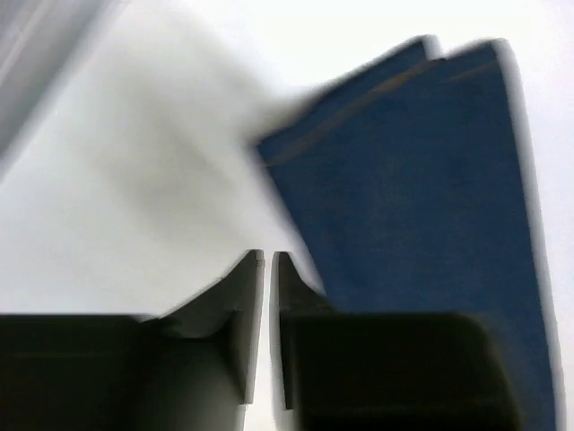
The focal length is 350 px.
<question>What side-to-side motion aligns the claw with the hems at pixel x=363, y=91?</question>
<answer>5.6 cm to the right</answer>
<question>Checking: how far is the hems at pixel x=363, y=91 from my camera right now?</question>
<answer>21.9 cm</answer>
